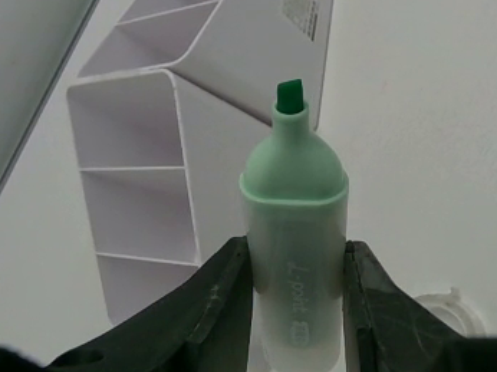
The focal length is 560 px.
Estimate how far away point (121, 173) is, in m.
0.332
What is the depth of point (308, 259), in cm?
13.0
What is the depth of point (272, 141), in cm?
11.7
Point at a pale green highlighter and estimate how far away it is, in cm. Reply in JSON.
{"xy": [293, 183], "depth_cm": 11.9}
